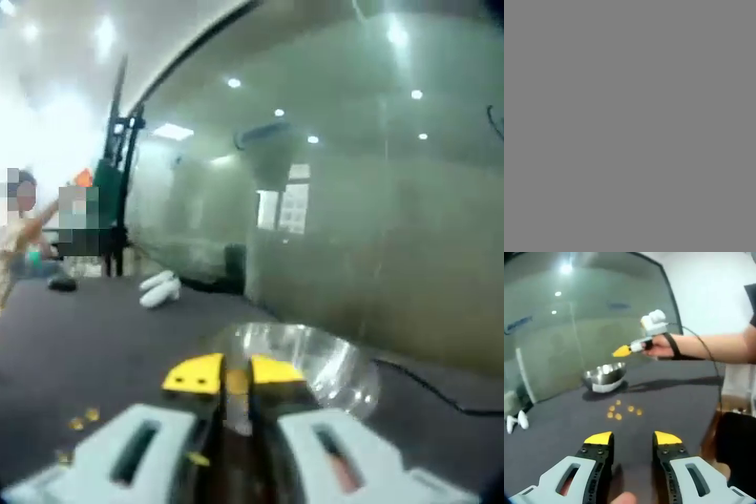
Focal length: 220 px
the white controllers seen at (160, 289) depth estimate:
53.0 centimetres
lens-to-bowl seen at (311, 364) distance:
24.2 centimetres
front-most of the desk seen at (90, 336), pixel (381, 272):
the desk seen at (90, 336)
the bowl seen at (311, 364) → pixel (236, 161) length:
69.1 centimetres
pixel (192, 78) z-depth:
101.7 centimetres
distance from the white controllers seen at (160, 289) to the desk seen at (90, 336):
23.9 centimetres
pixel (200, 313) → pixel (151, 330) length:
14.8 centimetres
